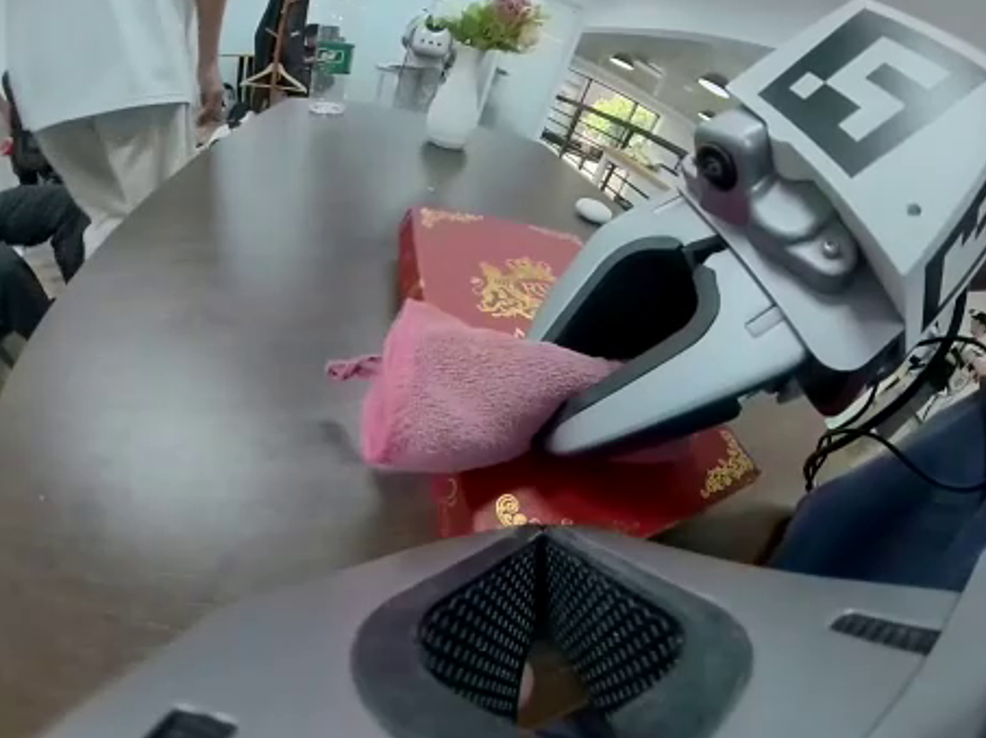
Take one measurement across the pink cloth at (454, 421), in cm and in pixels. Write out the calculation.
Actual size ~ 5.7 cm
Endpoints: (439, 472), (484, 328)
Apparent size = sqrt((484 - 439)**2 + (472 - 328)**2) = 151 px
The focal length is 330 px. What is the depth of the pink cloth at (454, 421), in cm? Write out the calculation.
Depth = focal length * actual size / apparent size = 330 * 5.7 / 151 = 12.5 cm
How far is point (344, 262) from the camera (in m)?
0.240
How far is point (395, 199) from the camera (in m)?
0.349
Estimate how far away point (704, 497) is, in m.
0.153
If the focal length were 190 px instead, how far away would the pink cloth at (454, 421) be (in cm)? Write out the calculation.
Depth = focal length * actual size / apparent size = 190 * 5.7 / 151 = 7.2 cm
